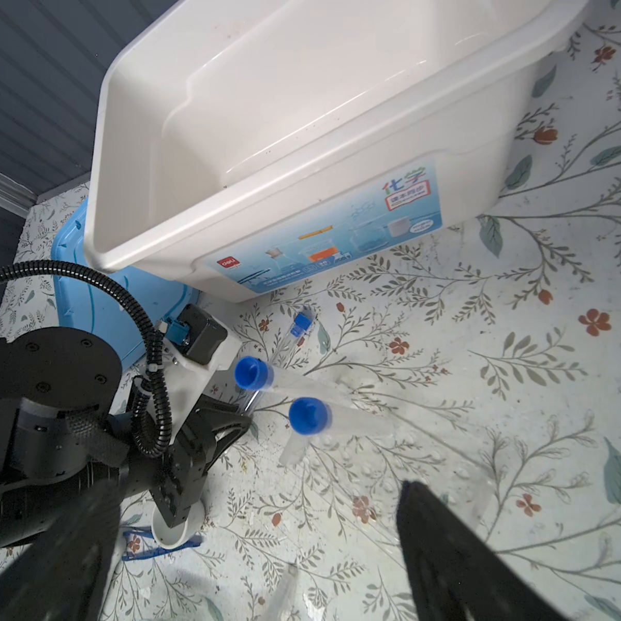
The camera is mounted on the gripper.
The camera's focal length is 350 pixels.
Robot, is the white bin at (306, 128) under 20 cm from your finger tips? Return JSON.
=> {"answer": false}
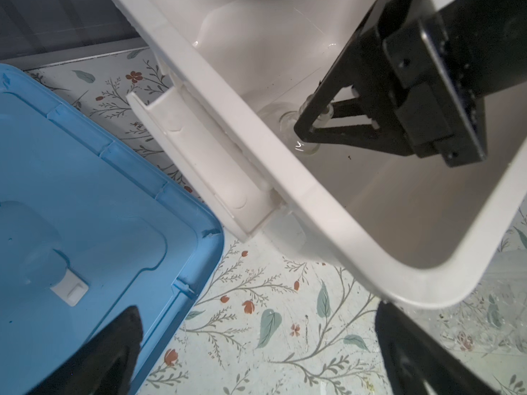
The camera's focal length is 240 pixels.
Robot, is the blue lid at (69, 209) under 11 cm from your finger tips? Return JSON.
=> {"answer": false}
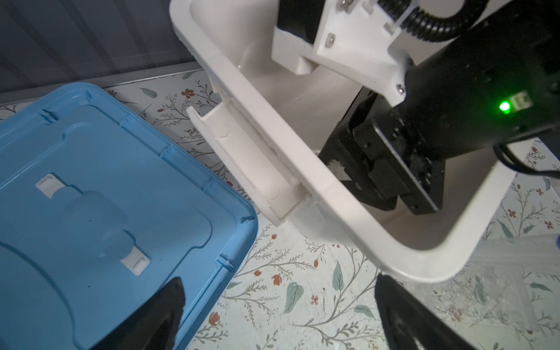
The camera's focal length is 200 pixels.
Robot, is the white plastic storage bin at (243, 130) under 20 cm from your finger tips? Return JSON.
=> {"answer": true}
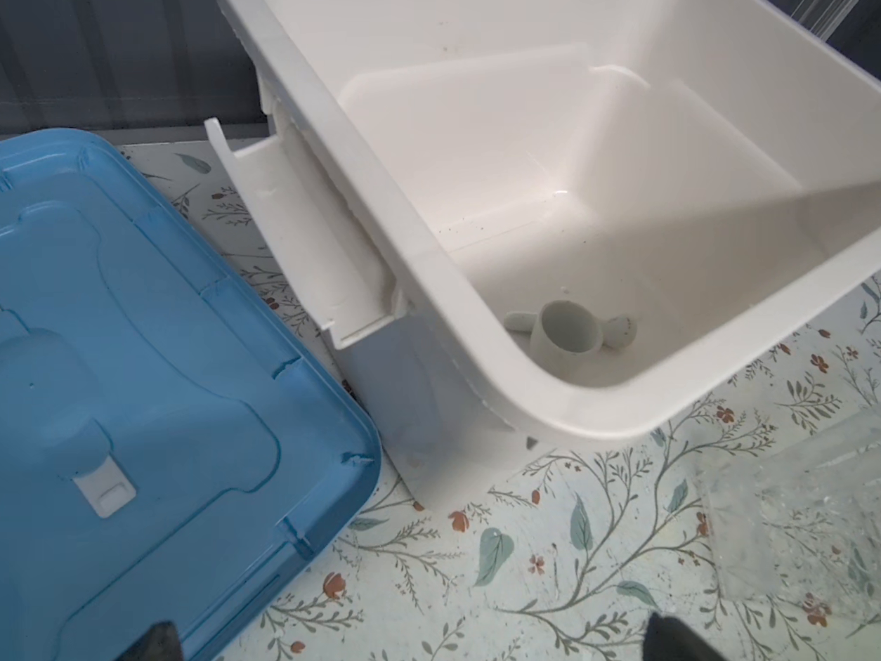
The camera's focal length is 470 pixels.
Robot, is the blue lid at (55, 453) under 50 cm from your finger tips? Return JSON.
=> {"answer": true}
